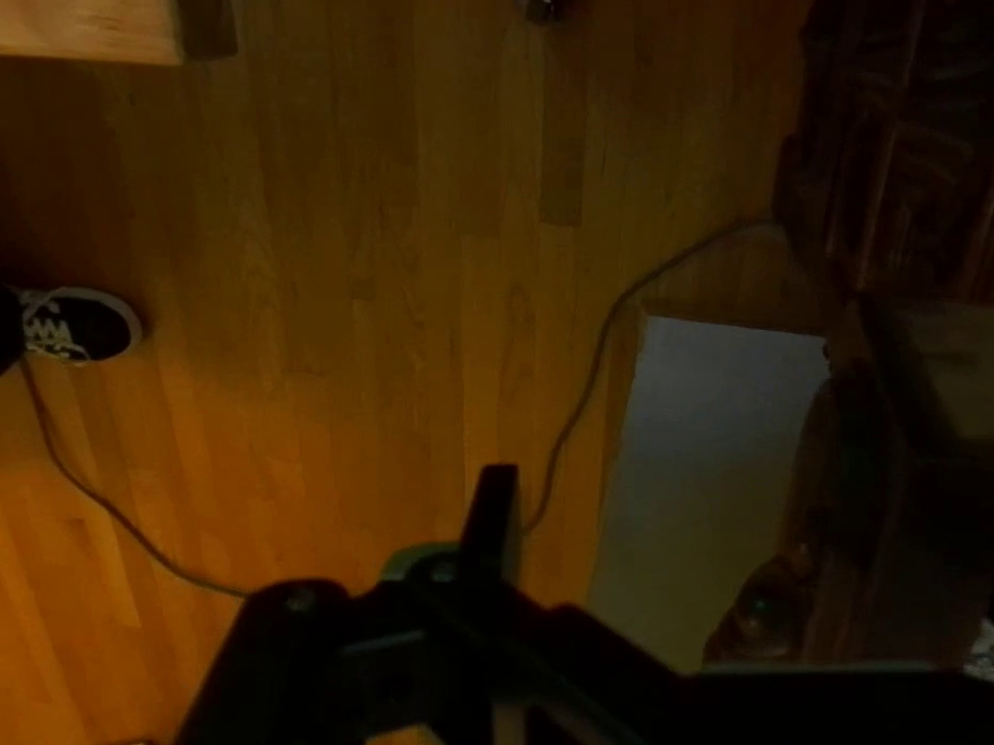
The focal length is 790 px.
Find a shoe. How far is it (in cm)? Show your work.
Position in the image: (83, 329)
Edge pixels: (23, 329), (139, 320)
Size in pixels = √((139 − 23)² + (329 − 320)²) = 116 px
Physical size ≈ 18.0 cm
Depth = focal length × physical size ÷ size in pixels = 790 × 18.0 ÷ 116 = 122.6 cm
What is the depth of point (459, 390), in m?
1.223
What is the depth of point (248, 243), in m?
1.154
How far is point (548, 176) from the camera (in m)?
1.039
